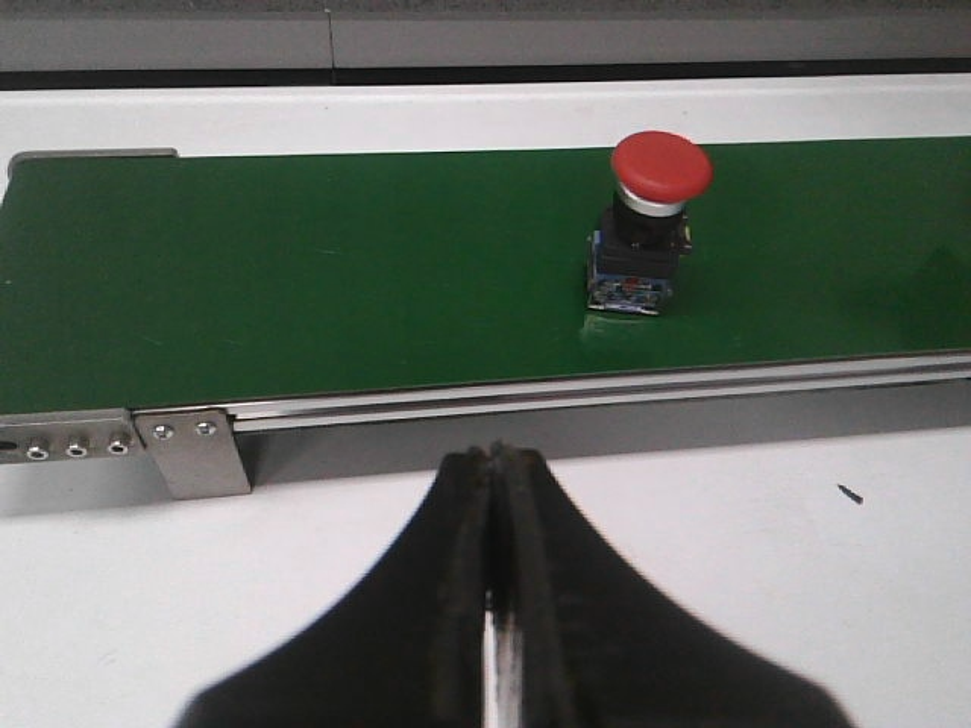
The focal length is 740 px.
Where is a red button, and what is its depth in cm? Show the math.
Pixel: (659, 166)
Edge pixels: (613, 166), (712, 166)
Size in pixels = 712 - 613 = 99 px
Physical size ≈ 3.8 cm
Depth = focal length × physical size / size in pixels = 740 × 3.8 / 99 = 28.4 cm
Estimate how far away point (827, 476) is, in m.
0.368
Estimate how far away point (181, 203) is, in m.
0.357
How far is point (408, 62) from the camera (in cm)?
54.6
